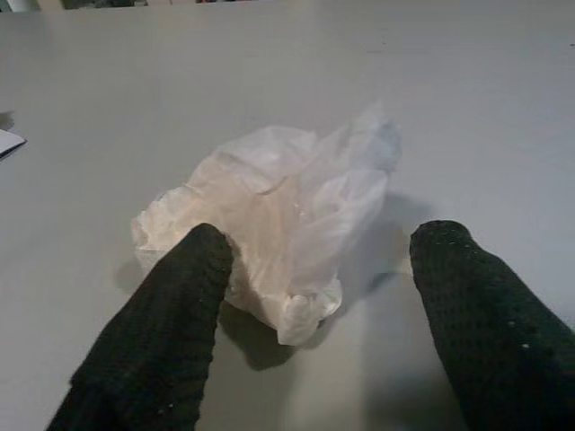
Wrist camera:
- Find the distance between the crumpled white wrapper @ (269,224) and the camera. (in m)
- It's 0.099m away.
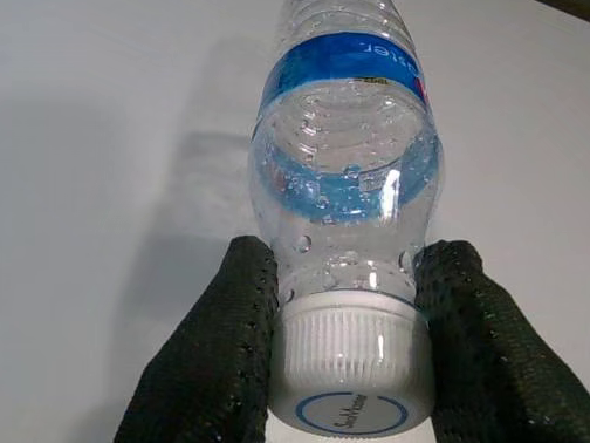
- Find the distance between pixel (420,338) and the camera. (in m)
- It's 0.081m away.
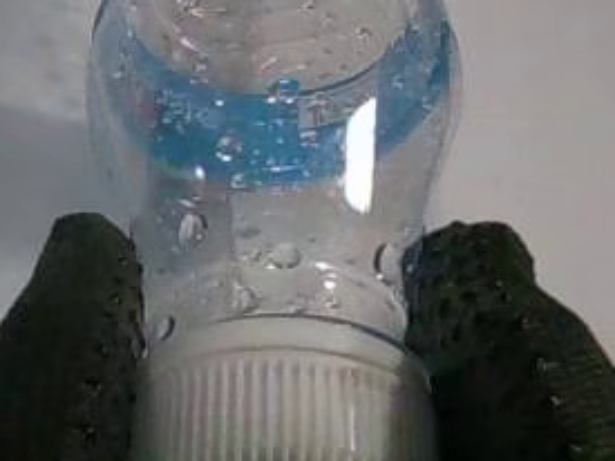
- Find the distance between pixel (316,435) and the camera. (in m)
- It's 0.079m away.
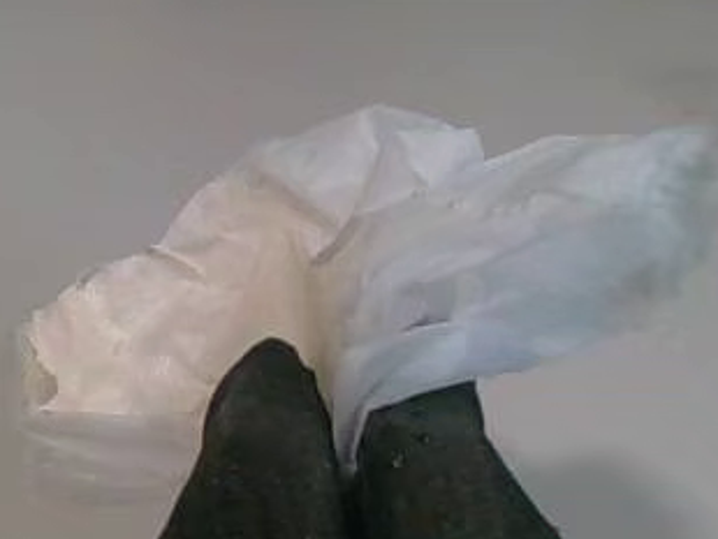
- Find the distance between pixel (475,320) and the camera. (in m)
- It's 0.094m away.
